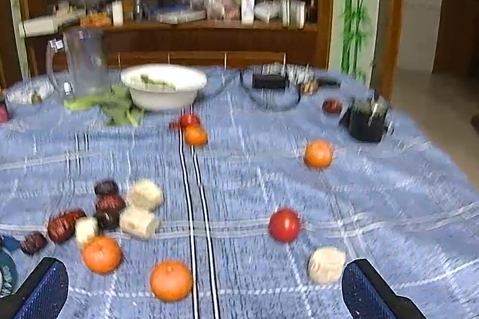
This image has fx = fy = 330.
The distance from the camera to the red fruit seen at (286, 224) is 28.9cm.
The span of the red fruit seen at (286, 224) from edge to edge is 3.1cm.
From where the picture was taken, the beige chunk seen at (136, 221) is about 29.8cm away.
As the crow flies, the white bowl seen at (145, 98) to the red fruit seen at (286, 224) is 34.2cm.
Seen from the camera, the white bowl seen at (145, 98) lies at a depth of 53.5cm.
